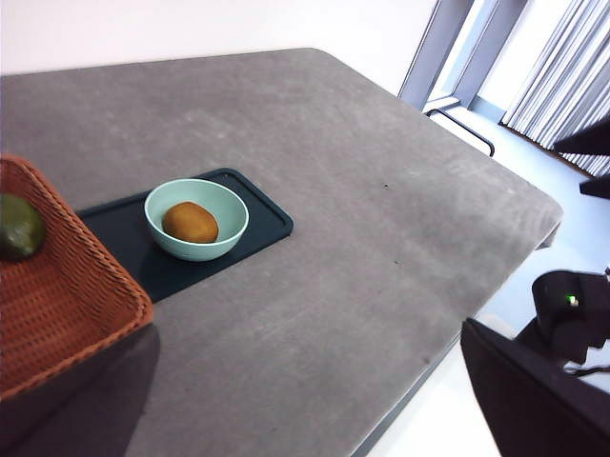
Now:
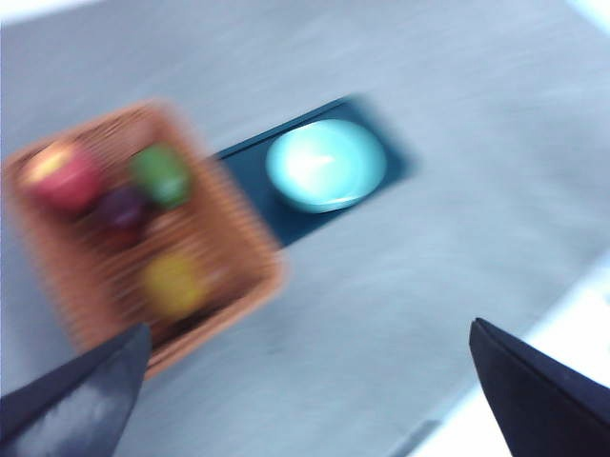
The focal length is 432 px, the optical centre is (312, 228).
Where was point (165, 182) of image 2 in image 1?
[16, 227]
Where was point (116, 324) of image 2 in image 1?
out of view
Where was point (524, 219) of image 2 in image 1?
[398, 268]
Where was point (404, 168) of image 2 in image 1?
[285, 227]
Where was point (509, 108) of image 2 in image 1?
[373, 182]
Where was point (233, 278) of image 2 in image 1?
[96, 335]
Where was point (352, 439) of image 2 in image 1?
out of view
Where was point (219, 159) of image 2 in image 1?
[86, 218]
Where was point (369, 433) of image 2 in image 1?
out of view
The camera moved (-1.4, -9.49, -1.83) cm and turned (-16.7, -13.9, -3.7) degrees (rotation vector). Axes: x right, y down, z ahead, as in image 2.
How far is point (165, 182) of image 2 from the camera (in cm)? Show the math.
Match in image 1: (16, 227)
Lens distortion: small
With the camera's turn undone = (16, 227) rotated by (16.7, 13.9, 3.7) degrees = (145, 90)
Parallax in y = 90 − 182 = -92 px
Pixels from centre = 90 − 228 = -138 px
Depth = (focal length × move down − pixels from centre × move ahead) ÷ parallax = (432 × (-9.49) − (-138) × (-1.83)) ÷ (-92) = (-4099.68 − 252.54) ÷ (-92) = -4352.22 ÷ (-92) = 47.3 cm
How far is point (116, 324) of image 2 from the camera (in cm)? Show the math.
Match in image 1: out of view, so can't triangulate
Depth by eye ≈ 44.5 cm
